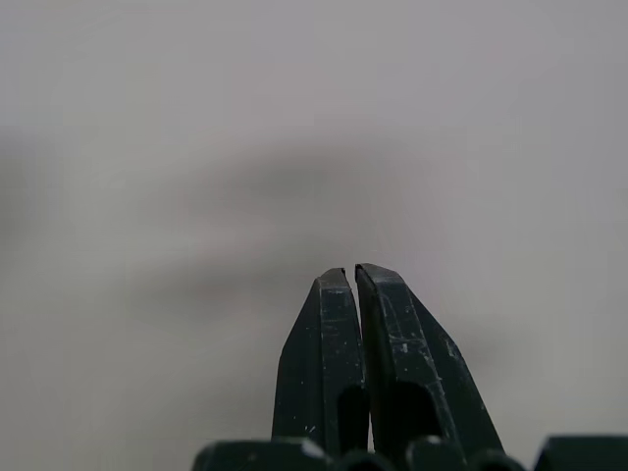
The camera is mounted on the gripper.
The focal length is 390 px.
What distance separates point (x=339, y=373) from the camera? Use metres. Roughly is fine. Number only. 0.06
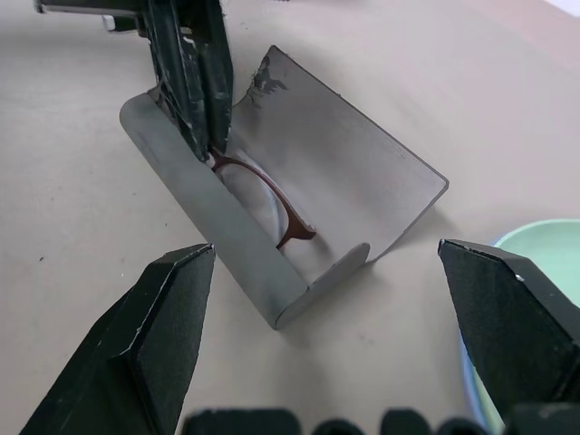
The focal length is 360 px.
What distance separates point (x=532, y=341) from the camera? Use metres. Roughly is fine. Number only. 0.06
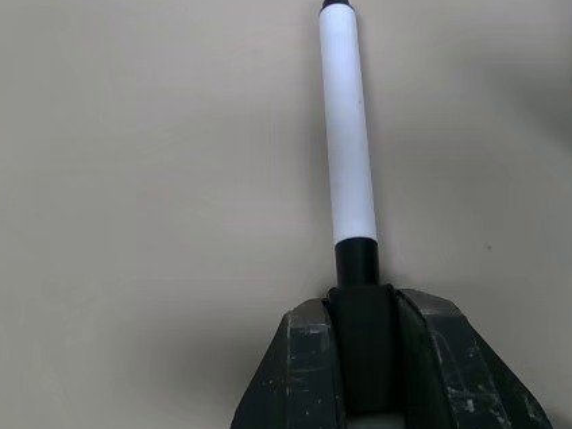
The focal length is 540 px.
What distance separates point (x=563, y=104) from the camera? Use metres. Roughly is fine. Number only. 0.13
